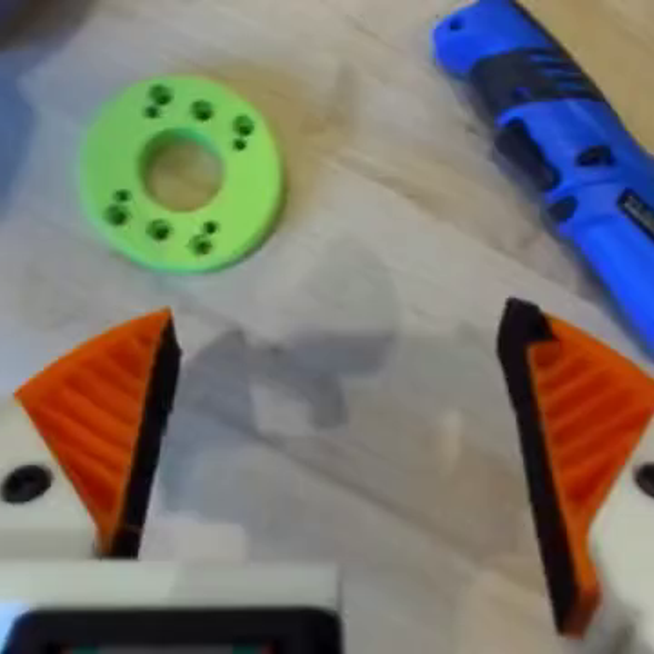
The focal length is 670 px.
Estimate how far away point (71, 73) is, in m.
0.336
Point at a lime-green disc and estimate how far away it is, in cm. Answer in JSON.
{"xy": [171, 108], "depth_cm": 31.6}
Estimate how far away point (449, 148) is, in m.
0.343
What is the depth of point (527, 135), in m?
0.304
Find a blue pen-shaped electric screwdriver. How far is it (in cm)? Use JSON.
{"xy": [567, 144], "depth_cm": 29.6}
